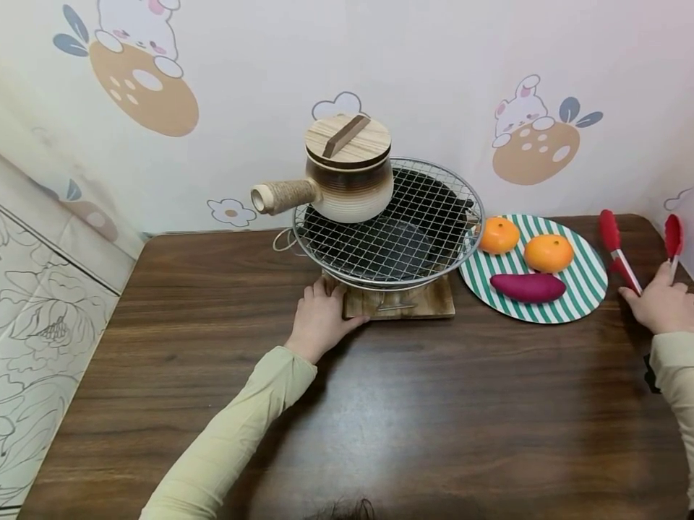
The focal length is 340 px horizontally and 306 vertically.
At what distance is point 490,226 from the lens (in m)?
0.569

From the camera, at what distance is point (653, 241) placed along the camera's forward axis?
23.76 inches

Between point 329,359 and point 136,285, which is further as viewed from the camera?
point 136,285

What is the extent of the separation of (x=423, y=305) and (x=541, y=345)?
191mm

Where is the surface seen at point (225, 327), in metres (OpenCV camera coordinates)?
(-0.199, 0.123, 0.572)

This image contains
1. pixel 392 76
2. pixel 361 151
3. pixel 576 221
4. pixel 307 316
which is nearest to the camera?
pixel 361 151

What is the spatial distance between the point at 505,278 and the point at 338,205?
1.010 ft

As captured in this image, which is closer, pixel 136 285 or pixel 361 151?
pixel 361 151

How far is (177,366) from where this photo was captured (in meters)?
0.537

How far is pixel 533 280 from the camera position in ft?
1.663

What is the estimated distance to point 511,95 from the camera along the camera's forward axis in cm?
45.4

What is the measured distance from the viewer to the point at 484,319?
1.745 ft

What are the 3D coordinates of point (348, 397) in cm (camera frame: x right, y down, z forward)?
(0.3, 21.9, 48.5)

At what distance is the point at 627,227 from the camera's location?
25.64 inches

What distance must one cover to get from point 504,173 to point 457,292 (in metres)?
0.237

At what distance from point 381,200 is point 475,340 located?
0.938ft

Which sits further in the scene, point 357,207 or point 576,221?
point 576,221

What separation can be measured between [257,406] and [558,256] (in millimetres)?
501

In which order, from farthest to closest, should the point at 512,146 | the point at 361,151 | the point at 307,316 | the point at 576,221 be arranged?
the point at 576,221
the point at 512,146
the point at 307,316
the point at 361,151

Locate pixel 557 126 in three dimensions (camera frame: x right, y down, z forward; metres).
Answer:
(0.315, -0.222, 0.484)

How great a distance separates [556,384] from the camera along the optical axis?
45.8 centimetres

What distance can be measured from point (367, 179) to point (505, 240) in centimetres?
32.0

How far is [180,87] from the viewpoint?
43.1cm
